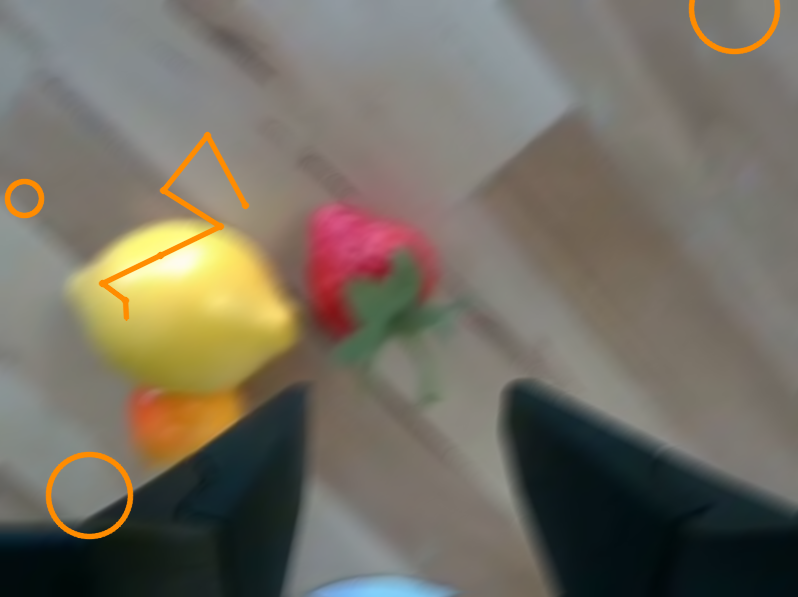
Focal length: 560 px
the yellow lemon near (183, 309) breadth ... 0.045 m
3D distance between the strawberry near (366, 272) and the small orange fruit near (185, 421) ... 0.067 m
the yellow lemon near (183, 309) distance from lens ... 0.127 m
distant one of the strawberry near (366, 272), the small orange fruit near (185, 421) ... the small orange fruit
